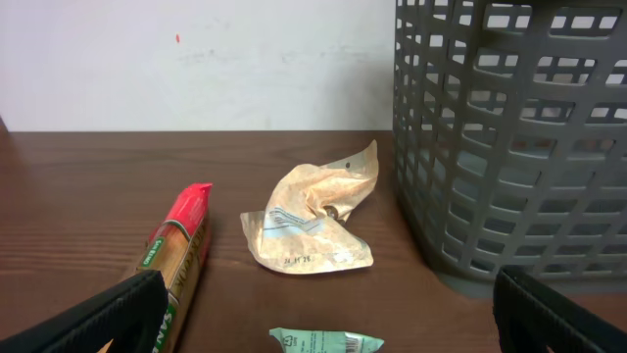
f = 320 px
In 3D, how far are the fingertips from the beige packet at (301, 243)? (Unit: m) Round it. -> 0.21 metres
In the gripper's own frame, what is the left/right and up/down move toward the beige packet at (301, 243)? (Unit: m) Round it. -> left 0.01 metres / down 0.12 metres
